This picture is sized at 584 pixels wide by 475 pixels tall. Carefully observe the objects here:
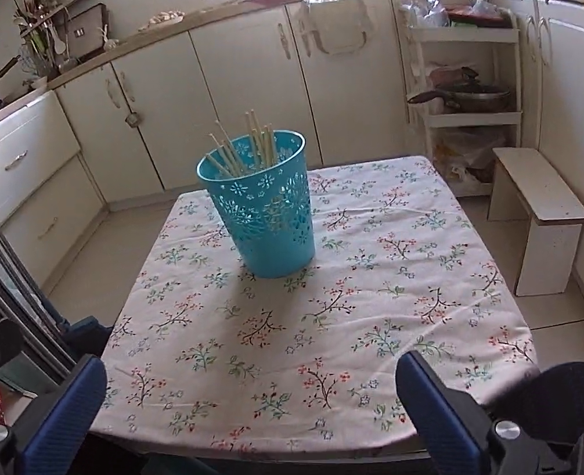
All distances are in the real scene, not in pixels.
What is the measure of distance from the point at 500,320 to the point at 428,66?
0.957 metres

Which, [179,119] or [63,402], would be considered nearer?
[63,402]

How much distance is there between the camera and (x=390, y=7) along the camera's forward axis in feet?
3.352

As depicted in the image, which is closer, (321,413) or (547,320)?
(321,413)

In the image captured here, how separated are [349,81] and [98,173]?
4.075ft

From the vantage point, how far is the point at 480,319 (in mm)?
341

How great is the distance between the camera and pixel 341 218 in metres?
0.545

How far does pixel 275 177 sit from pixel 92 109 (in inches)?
54.62

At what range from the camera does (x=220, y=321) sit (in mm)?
425

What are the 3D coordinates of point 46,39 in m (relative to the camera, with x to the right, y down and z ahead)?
(-1.340, -1.168, 1.432)

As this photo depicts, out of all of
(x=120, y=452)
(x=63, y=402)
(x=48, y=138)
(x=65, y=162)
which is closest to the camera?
(x=63, y=402)

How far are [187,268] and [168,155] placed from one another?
3.653ft

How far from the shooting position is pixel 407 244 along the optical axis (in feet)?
1.537

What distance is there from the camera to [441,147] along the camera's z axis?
1.136m

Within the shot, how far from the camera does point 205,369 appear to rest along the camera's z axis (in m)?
0.368

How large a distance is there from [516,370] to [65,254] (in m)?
1.658

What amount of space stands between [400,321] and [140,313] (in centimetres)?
34.2

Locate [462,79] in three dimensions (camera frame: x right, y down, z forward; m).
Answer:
(0.598, -0.545, 1.045)

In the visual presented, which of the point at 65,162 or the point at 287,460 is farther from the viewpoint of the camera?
the point at 65,162

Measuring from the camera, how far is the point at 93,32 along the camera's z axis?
146.3cm

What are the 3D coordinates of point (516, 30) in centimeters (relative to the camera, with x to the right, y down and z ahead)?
(69.9, -63.2, 78.8)

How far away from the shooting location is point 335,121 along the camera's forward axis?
1.317m

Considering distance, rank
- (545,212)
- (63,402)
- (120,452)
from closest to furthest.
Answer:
(63,402) < (120,452) < (545,212)
